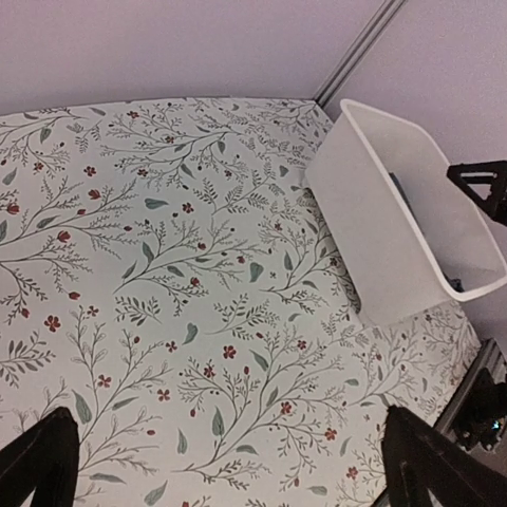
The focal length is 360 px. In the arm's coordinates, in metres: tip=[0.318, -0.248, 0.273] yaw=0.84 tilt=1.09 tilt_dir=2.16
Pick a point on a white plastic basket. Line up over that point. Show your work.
White plastic basket: at (397, 256)
Spot straight below the gripper: (111, 445)
Offset right in the picture ≈ 0.303 m
Offset up in the picture ≈ 0.222 m
Picture right, in the arm's axes = (cos(yaw), sin(yaw)) = (cos(0.84), sin(0.84)) = (0.667, 0.745)
Picture up, in the arm's axes = (-sin(yaw), cos(yaw)) = (-0.745, 0.667)
Move = offset right × picture right + offset up × picture up = 0.303 × (0.667, 0.745) + 0.222 × (-0.745, 0.667) = (0.037, 0.374) m
Target = tip + move = (0.318, -0.248) + (0.037, 0.374) = (0.355, 0.126) m
Length of the move = √(0.037² + 0.374²) = 0.376 m
Lined up before moving (within 0.02 m)? 0.376 ≥ 0.02, so no
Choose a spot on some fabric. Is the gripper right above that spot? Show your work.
Fabric: at (128, 264)
Spot straight below the gripper: (111, 445)
Offset right in the picture ≈ -0.005 m, ignoring height (the point only appears right of the landing spot because of the viewpoint)
Offset up in the picture ≈ 0.201 m
Picture right, in the arm's axes = (cos(yaw), sin(yaw)) = (cos(0.84), sin(0.84)) = (0.667, 0.745)
Picture up, in the arm's axes = (-sin(yaw), cos(yaw)) = (-0.745, 0.667)
Move = offset right × picture right + offset up × picture up = -0.005 × (0.667, 0.745) + 0.201 × (-0.745, 0.667) = (-0.153, 0.130) m
Target = tip + move = (0.318, -0.248) + (-0.153, 0.130) = (0.165, -0.118) m
Length of the move = √((-0.153)² + 0.130²) = 0.201 m
Lined up (within 0.02 m)? 0.201 ≥ 0.02, so no
